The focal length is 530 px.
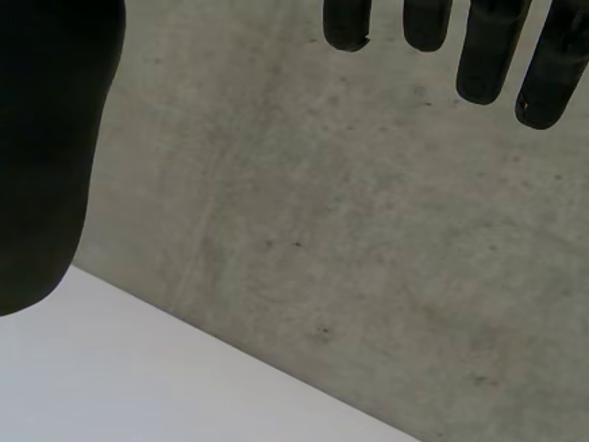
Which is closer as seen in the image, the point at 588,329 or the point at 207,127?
the point at 588,329

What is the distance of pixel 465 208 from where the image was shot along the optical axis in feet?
2.06

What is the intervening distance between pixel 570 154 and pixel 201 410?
1.640 feet

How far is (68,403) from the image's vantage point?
52.7cm

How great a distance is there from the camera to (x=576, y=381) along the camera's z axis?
60.6cm

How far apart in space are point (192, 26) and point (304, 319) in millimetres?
411

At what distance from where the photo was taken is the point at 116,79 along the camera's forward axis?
749 mm

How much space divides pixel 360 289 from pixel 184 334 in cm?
24.2

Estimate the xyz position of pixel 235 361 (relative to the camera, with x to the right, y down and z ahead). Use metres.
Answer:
(-0.076, 0.184, 0.696)

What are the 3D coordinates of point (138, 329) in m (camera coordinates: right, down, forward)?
(-0.201, 0.140, 0.695)

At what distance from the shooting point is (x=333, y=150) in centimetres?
66.8

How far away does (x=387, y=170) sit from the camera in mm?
651

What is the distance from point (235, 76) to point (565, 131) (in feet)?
1.33

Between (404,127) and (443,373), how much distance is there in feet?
1.01

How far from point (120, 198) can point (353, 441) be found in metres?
0.45

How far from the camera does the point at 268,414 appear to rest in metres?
0.60

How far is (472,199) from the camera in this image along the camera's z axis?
2.046 ft

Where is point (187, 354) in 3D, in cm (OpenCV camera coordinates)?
(-13.5, 16.9, 67.5)

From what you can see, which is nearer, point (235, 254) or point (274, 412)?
point (274, 412)

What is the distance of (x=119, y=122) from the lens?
0.75m
